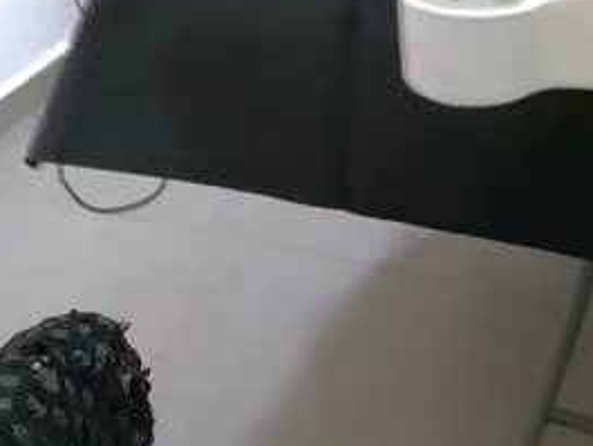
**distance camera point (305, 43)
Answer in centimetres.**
About 44.7 centimetres

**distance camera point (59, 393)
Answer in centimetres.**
About 8.4 centimetres

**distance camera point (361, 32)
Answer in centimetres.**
About 42.9 centimetres

